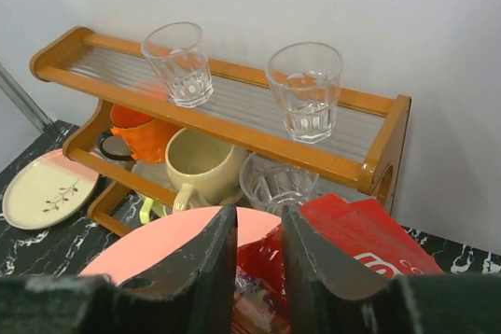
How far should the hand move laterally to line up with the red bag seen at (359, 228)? right 1.7 inches
